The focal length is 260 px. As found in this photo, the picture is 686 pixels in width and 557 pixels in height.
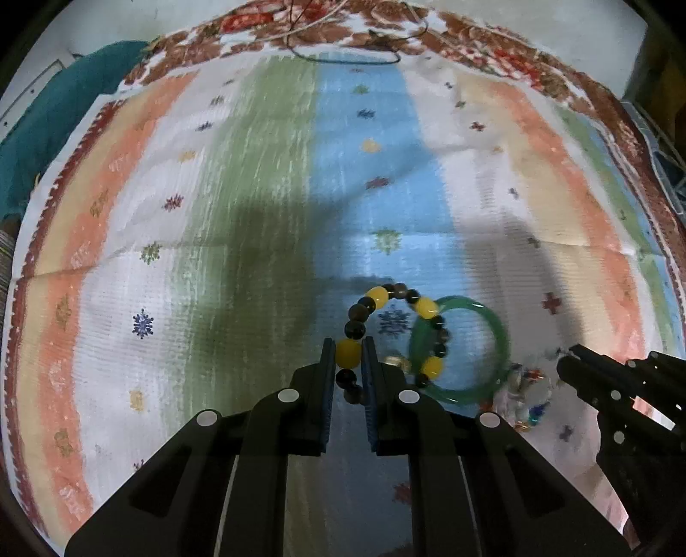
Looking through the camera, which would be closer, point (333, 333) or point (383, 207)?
point (333, 333)

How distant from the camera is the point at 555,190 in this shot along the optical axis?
23.5 centimetres

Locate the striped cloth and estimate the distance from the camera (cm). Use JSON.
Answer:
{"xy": [258, 193], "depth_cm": 20.2}

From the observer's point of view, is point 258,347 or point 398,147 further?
point 398,147

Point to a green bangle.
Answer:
(502, 339)

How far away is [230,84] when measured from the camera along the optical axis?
276 mm

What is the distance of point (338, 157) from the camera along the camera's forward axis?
0.222 m

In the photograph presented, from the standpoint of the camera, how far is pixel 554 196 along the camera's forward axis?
0.228 metres

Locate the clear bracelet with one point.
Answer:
(524, 386)

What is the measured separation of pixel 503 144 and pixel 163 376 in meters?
0.408

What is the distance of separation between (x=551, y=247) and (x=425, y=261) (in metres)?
0.142

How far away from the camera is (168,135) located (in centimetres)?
23.3

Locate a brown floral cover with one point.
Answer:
[493,39]

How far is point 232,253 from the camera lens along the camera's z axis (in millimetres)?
181

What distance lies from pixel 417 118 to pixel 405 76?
12.9 cm

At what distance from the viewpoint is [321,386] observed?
3.25 inches

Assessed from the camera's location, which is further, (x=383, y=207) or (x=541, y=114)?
(x=541, y=114)

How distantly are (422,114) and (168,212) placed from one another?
29.4 centimetres

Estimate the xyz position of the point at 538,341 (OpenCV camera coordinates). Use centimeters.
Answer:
(15.1, 4.7, 16.5)

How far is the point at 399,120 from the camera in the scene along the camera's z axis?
0.251m

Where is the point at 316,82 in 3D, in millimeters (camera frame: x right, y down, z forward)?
(-42, -267, 277)
